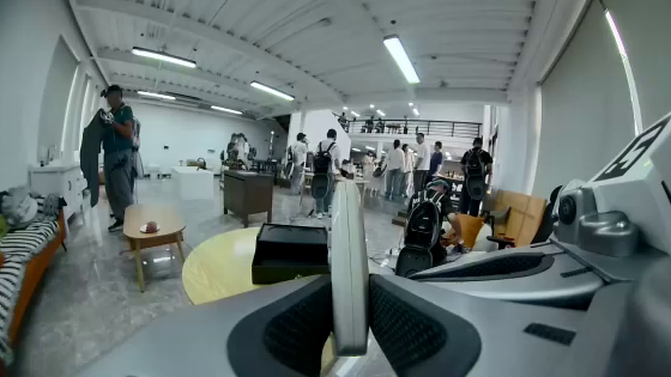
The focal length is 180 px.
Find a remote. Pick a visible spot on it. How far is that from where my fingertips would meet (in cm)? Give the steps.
Where the fingertips would meet: pixel (361, 273), depth ~ 11.0 cm
Remote: pixel (348, 265), depth ~ 10.2 cm
Forward = object depth - fingertip depth = 10.2 - 11.0 = -0.8 cm
Right of the fingertips ~ -0.8 cm
Down from the fingertips ~ -0.9 cm
Distance = sqrt(forward**2 + right**2 + down**2) = sqrt((-0.8)**2 + (-0.8)**2 + (-0.9)**2) = 1.4 cm
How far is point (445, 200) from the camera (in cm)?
175.2
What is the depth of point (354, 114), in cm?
512.1
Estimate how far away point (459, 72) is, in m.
2.703
